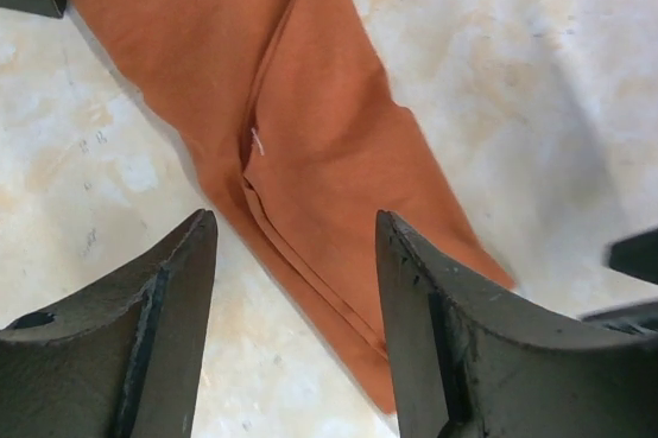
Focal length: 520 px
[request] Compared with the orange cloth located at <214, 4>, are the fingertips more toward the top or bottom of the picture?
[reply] bottom
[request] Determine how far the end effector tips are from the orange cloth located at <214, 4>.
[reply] 10.2 cm
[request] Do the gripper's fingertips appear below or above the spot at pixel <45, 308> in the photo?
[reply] above
